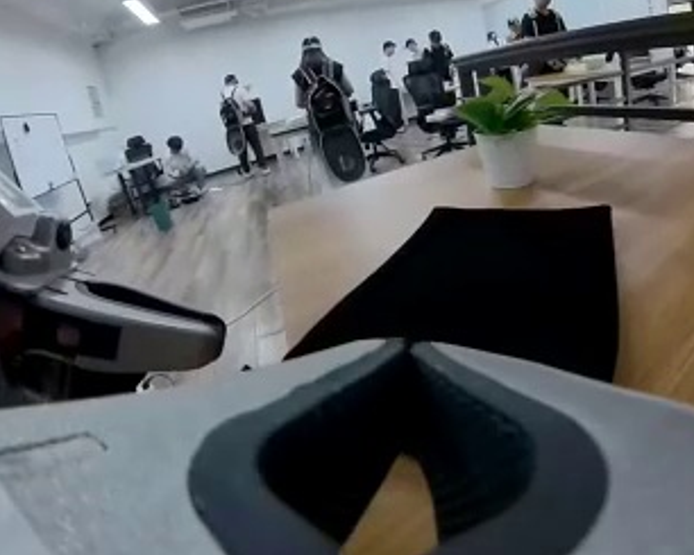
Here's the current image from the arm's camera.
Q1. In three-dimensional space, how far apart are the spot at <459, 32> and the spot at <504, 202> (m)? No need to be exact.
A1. Roughly 5.9 m

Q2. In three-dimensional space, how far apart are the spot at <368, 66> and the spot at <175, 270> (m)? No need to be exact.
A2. Roughly 4.3 m

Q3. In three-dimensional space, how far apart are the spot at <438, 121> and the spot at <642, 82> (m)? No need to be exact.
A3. Roughly 2.5 m

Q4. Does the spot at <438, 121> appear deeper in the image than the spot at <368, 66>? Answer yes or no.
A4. No

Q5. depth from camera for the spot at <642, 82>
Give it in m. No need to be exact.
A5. Roughly 2.5 m

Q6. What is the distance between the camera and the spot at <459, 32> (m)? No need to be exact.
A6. Roughly 4.6 m

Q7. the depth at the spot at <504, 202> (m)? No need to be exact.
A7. Roughly 0.5 m

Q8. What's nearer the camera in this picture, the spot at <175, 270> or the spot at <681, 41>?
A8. The spot at <681, 41>

